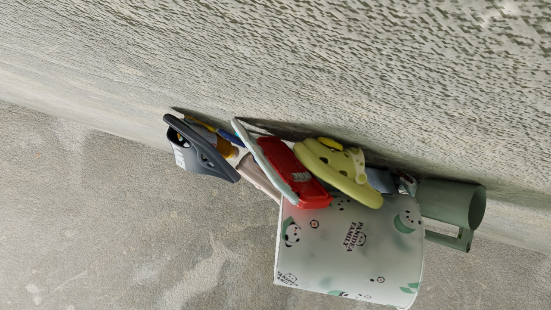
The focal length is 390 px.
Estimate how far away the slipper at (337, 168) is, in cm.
68.5
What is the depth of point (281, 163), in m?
0.685
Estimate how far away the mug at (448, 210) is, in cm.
74.2
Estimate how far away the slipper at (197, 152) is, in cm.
89.5
